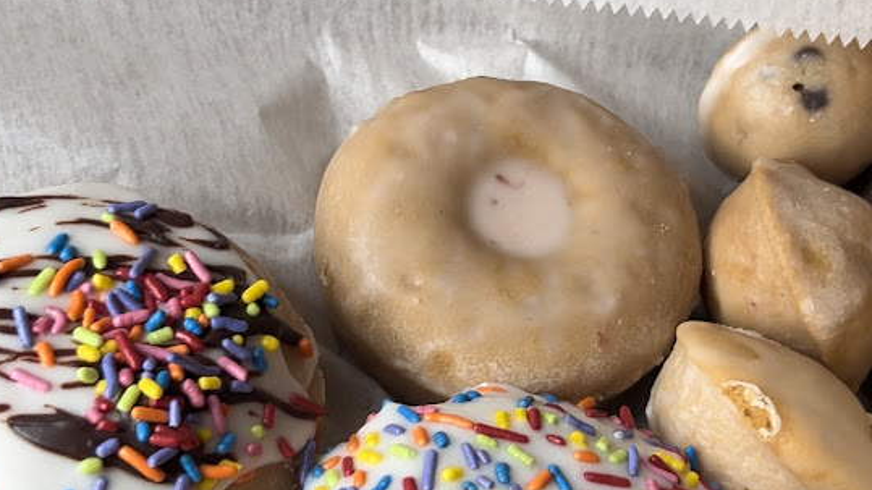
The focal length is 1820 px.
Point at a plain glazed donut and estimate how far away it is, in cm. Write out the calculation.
Location: (505, 243)
Opposite edges: (317, 217), (699, 269)
Apparent span = √((699 − 317)² + (269 − 217)²) = 386 px
Real span ≈ 8.1 cm
Distance from the camera = focal length × real span ÷ apparent span = 1820 × 8.1 ÷ 386 = 38.2 cm
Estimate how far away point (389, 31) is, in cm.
42.7
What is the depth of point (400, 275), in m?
0.37
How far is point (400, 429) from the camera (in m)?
0.35
